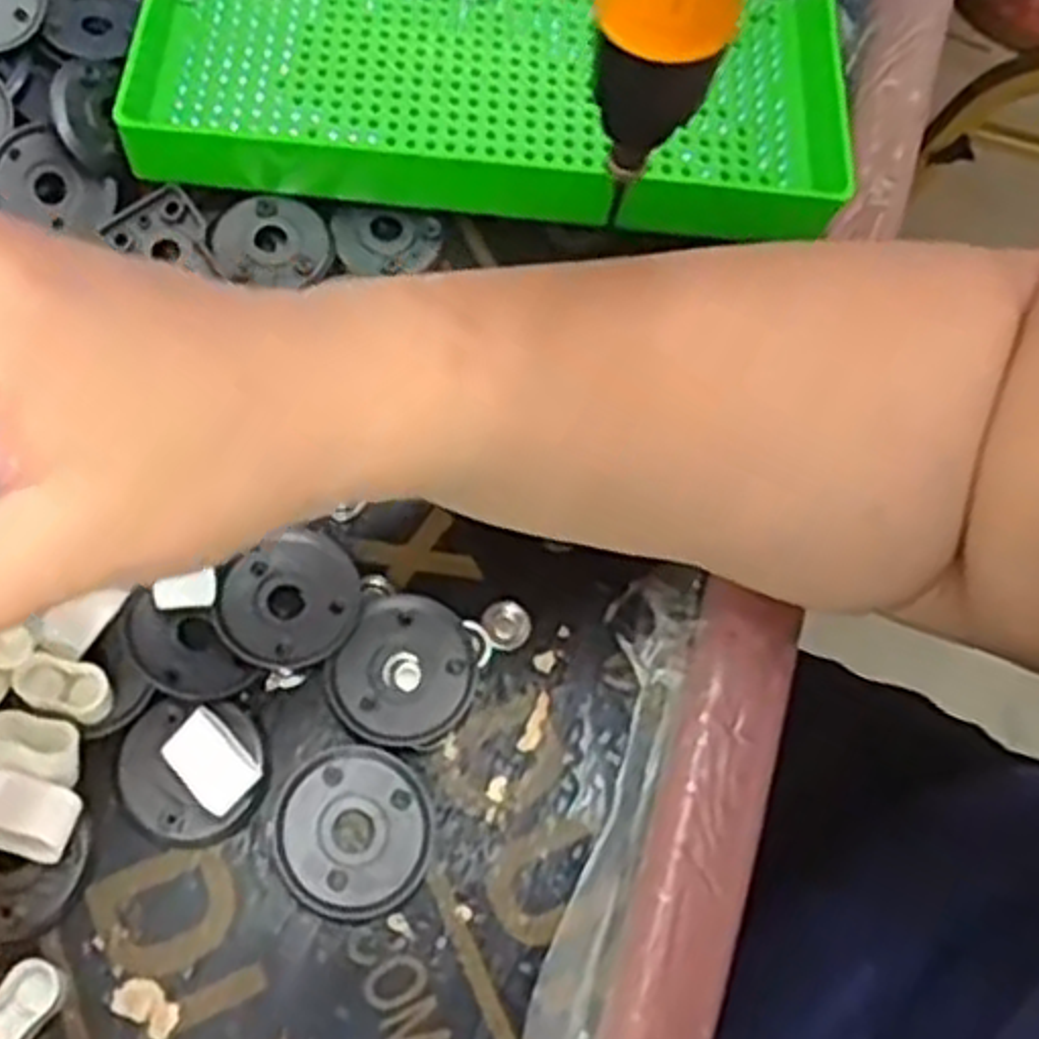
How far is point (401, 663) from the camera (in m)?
0.354
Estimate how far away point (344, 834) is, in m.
0.333
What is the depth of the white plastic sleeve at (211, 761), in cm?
33.5
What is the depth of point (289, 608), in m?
0.360
